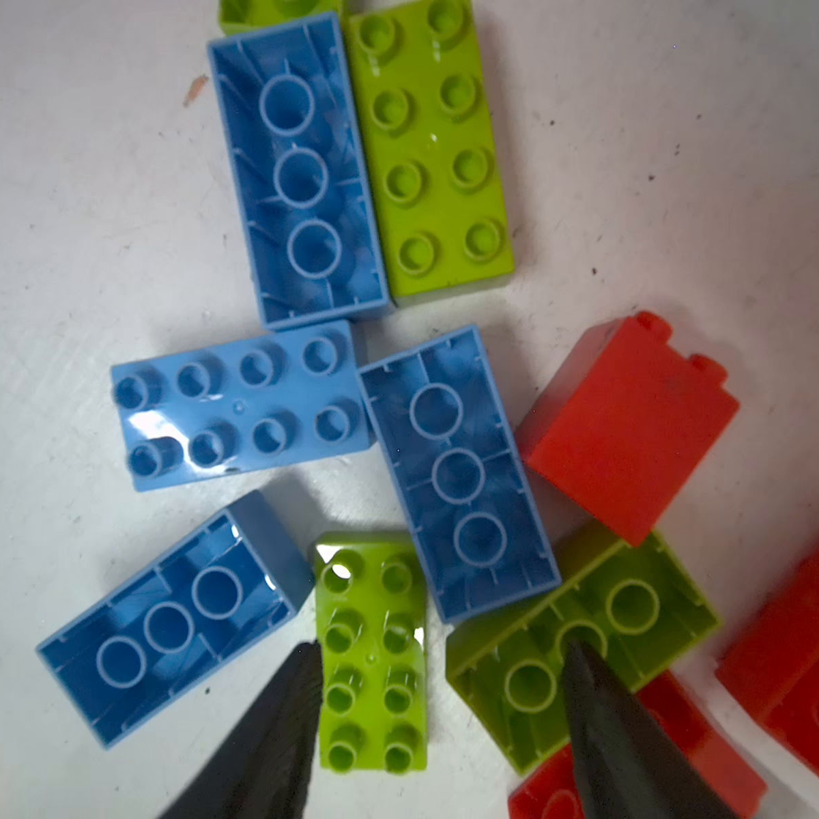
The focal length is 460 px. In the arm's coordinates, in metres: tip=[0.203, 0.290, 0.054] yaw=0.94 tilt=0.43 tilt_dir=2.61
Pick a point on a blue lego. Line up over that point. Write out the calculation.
Blue lego: pixel (428, 390)
Spot straight below the gripper: (435, 619)
Offset right in the picture ≈ -0.001 m
Offset up in the picture ≈ 0.054 m
Picture right, in the arm's axes = (cos(yaw), sin(yaw)) = (cos(0.94), sin(0.94)) = (0.590, 0.808)
Picture up, in the arm's axes = (-sin(yaw), cos(yaw)) = (-0.808, 0.590)
Move = offset right × picture right + offset up × picture up = -0.001 × (0.590, 0.808) + 0.054 × (-0.808, 0.590) = (-0.044, 0.031) m
Goal = tip + move = (0.203, 0.290) + (-0.044, 0.031) = (0.159, 0.321) m
Distance to move = √((-0.044)² + 0.031²) = 0.054 m
Lined up already (within 0.02 m)? 0.054 ≥ 0.02, so no
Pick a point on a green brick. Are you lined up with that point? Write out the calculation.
Green brick: pixel (368, 570)
Spot straight below the gripper: (435, 619)
Offset right in the picture ≈ -0.018 m
Offset up in the picture ≈ 0.006 m
Picture right, in the arm's axes = (cos(yaw), sin(yaw)) = (cos(0.94), sin(0.94)) = (0.590, 0.808)
Picture up, in the arm's axes = (-sin(yaw), cos(yaw)) = (-0.808, 0.590)
Move = offset right × picture right + offset up × picture up = -0.018 × (0.590, 0.808) + 0.006 × (-0.808, 0.590) = (-0.015, -0.011) m
Goal = tip + move = (0.203, 0.290) + (-0.015, -0.011) = (0.188, 0.279) m
Distance to move = √((-0.015)² + (-0.011)²) = 0.019 m
Lined up (within 0.02 m)? 0.019 < 0.02, so yes
